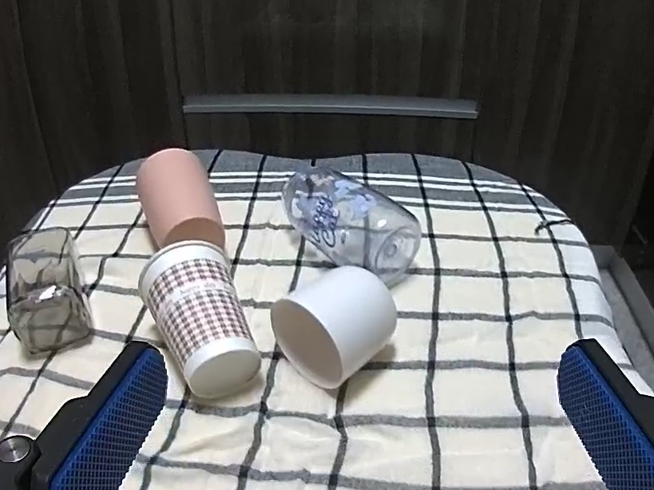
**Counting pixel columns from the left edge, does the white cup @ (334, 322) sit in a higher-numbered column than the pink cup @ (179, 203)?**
yes

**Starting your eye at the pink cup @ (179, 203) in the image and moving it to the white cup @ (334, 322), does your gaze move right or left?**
right

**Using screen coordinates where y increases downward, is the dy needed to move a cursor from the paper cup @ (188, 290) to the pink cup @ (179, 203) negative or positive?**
negative

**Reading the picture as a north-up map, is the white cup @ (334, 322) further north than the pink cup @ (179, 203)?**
no

